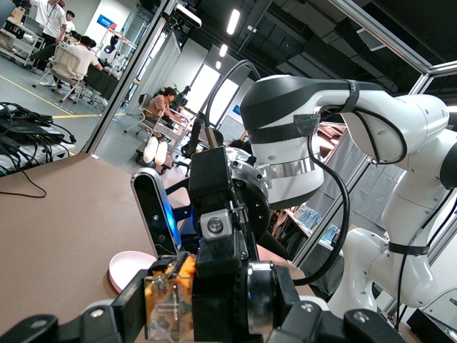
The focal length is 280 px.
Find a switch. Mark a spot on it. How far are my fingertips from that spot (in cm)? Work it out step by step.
Where the fingertips would meet: at (213, 279), depth ≈ 16.4 cm
Switch: at (171, 304), depth ≈ 13.2 cm
Forward = object depth - fingertip depth = 13.2 - 16.4 = -3.2 cm
Right of the fingertips ≈ -1.8 cm
Down from the fingertips ≈ 0.0 cm
Straight-line distance = sqrt(forward^2 + right^2 + down^2) = sqrt((-3.2)^2 + (-1.8)^2 + 0.0^2) = 3.7 cm
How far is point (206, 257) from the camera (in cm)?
13.7
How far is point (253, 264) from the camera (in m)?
0.142
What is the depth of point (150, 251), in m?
0.832
